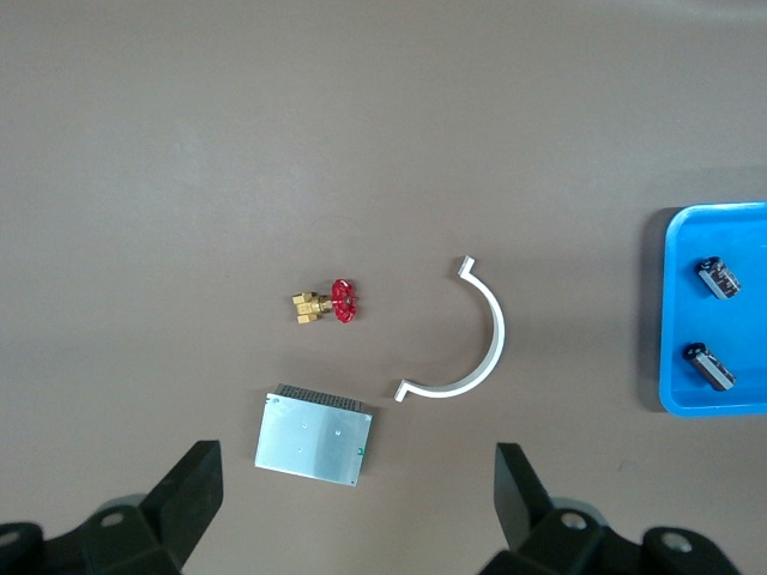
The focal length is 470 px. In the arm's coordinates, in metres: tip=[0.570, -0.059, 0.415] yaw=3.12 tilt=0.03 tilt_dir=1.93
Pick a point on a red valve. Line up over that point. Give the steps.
Red valve: at (342, 296)
Where the gripper would land: (375, 304)
Error right in the picture ≈ -0.038 m
Error up in the picture ≈ 0.015 m
Picture right, in the arm's axes = (cos(yaw), sin(yaw)) = (cos(3.12), sin(3.12)) = (-1.000, 0.022)
Picture up, in the arm's axes = (-sin(yaw), cos(yaw)) = (-0.022, -1.000)
Move = error right × picture right + error up × picture up = -0.038 × (-1.000, 0.022) + 0.015 × (-0.022, -1.000) = (0.038, -0.016) m
New position = tip + move = (0.570, -0.059) + (0.038, -0.016) = (0.608, -0.075) m
Distance to move = √(0.038² + (-0.016)²) = 0.041 m
Already lined up (within 0.02 m)? 0.041 ≥ 0.02, so no
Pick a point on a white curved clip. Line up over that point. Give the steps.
White curved clip: at (477, 376)
Where the gripper would land: (375, 304)
Error right in the picture ≈ 0.123 m
Error up in the picture ≈ -0.090 m
Picture right, in the arm's axes = (cos(yaw), sin(yaw)) = (cos(3.12), sin(3.12)) = (-1.000, 0.022)
Picture up, in the arm's axes = (-sin(yaw), cos(yaw)) = (-0.022, -1.000)
Move = error right × picture right + error up × picture up = 0.123 × (-1.000, 0.022) + (-0.090) × (-0.022, -1.000) = (-0.121, 0.093) m
New position = tip + move = (0.570, -0.059) + (-0.121, 0.093) = (0.449, 0.034) m
Distance to move = √((-0.121)² + 0.093²) = 0.153 m
Already lined up (within 0.02 m)? 0.153 ≥ 0.02, so no
